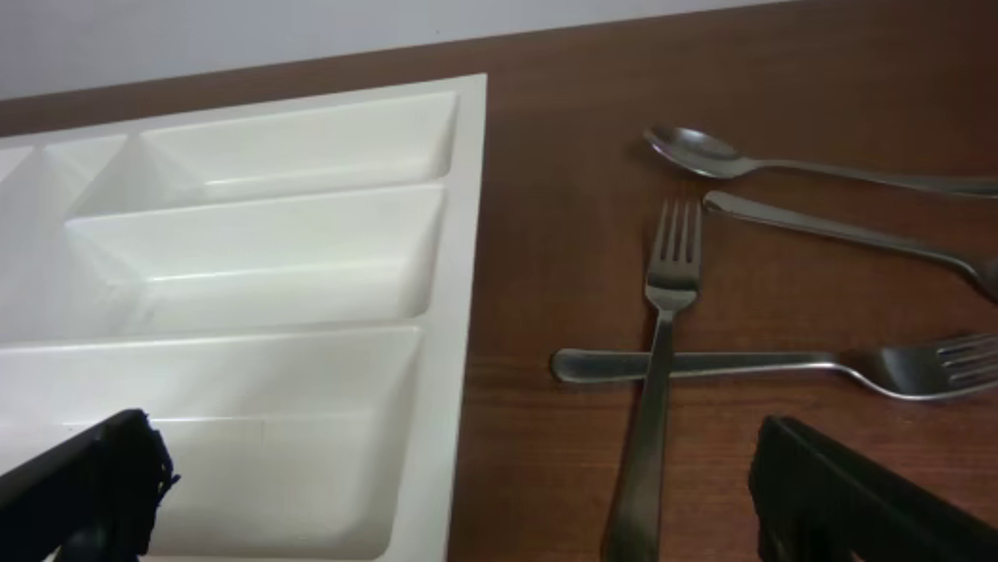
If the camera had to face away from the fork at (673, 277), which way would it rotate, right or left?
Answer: left
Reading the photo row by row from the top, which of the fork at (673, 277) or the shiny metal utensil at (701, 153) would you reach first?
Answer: the shiny metal utensil
